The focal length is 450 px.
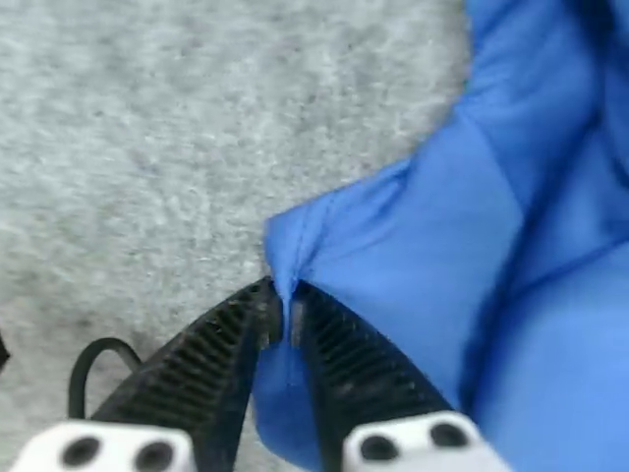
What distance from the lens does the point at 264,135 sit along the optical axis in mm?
103

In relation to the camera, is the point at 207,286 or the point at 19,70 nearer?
the point at 19,70

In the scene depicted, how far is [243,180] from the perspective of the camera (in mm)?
108

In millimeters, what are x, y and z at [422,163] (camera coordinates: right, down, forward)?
(26, -15, 104)

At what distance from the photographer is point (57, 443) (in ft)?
0.235

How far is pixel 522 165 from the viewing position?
0.342 feet

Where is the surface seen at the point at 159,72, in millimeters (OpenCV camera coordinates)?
(-32, -34, 97)

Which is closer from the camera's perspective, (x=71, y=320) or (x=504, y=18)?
(x=504, y=18)

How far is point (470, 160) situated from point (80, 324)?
0.373ft

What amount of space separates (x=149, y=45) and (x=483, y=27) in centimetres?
6.9

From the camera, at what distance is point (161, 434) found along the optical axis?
75mm

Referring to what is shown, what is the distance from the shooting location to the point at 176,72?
97 mm

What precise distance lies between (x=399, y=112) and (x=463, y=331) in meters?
0.062

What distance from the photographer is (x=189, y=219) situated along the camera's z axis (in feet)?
0.372

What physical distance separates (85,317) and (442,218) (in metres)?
0.101

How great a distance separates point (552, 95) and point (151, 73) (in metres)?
0.087

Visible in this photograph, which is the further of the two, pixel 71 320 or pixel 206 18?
pixel 71 320

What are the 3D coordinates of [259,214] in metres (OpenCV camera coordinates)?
(-0.012, -0.004, 0.113)

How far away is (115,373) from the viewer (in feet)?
0.449

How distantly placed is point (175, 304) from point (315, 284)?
0.133ft

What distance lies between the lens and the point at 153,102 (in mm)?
100
